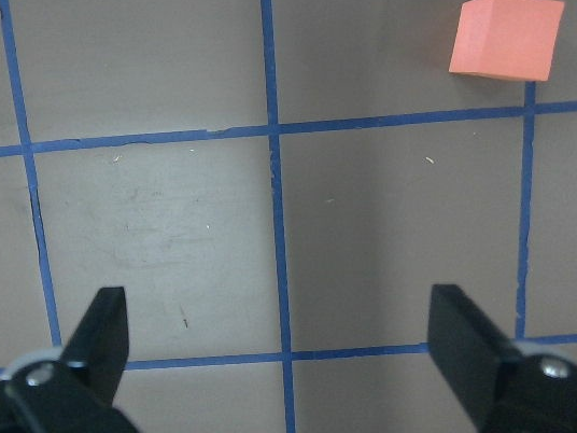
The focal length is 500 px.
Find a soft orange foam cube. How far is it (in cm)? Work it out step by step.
Position in the image: (506, 31)
Edge pixels: (457, 30), (554, 43)
Size in pixels = sqrt((554 - 457)^2 + (43 - 30)^2) = 98 px
Physical size: about 7.8 cm
Distance from the camera = focal length * physical size / size in pixels = 500 * 7.8 / 98 = 39.8 cm
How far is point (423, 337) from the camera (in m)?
0.52
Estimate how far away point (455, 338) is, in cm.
12.6
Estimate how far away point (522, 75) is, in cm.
40.7
